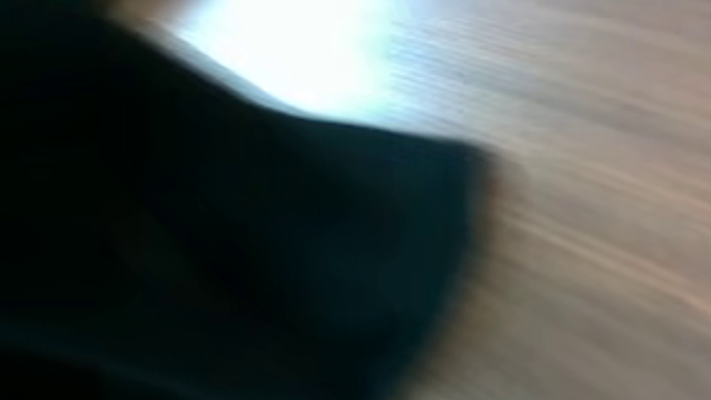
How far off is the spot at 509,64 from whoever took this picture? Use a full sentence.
The camera is separated from the spot at 509,64 by 29.1 centimetres.

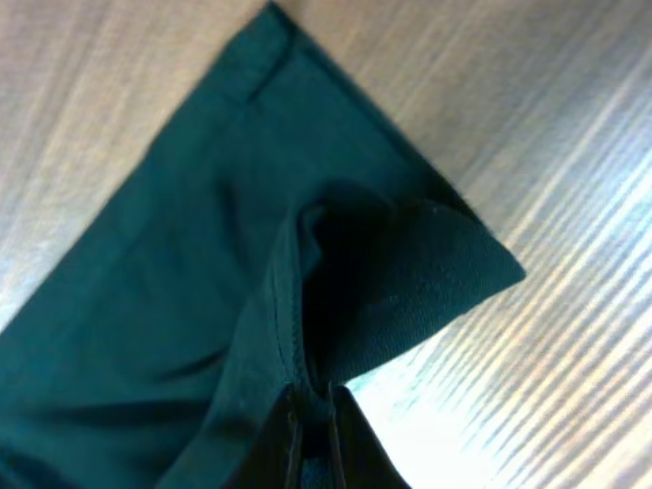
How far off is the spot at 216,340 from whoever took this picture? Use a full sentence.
The camera is separated from the spot at 216,340 by 27.0 centimetres.

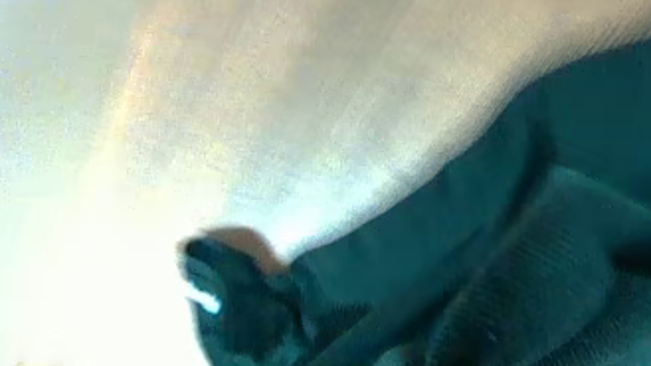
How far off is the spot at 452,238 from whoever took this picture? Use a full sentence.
The camera is separated from the spot at 452,238 by 38.9 centimetres.

